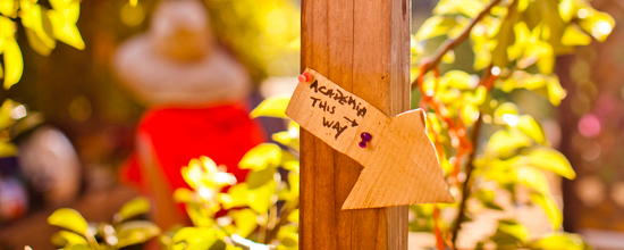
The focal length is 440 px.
width of the cardboard tag @ (381, 155)? 10 cm.
What is the longest measurement of the cardboard tag @ (381, 155)? 16 cm.
From the camera, how far is the cardboard tag @ (381, 155)? 36 cm.
Check whether the green leaf @ (551, 161) measures more than 1 cm from side to side. Yes.
Quick one: depth of the red object in background @ (194, 141)? 122 cm.
